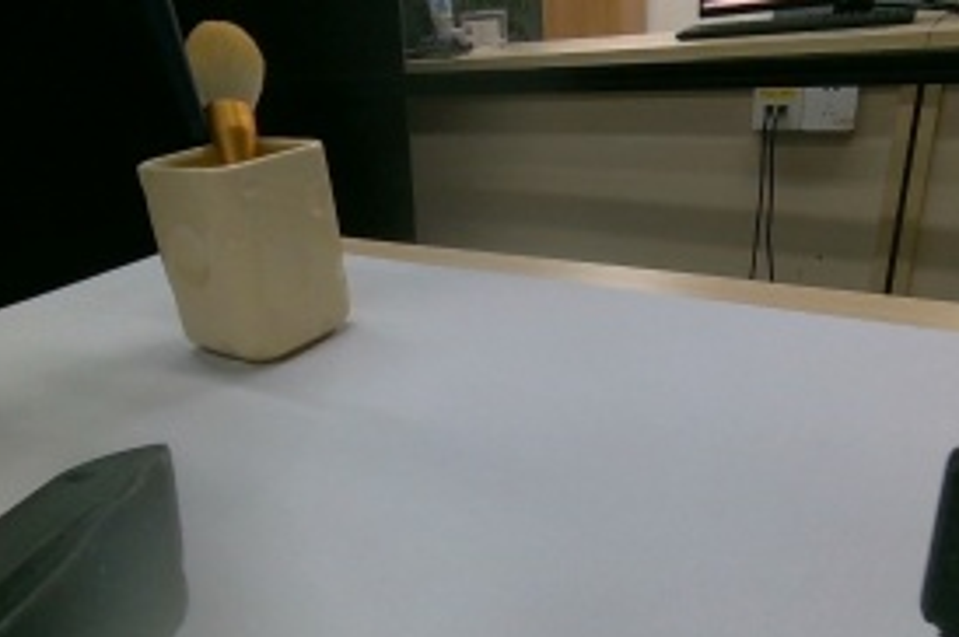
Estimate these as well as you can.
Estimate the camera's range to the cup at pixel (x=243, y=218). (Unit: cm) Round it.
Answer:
Roughly 39 centimetres.
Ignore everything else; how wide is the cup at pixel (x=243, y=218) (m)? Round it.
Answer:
0.10 metres
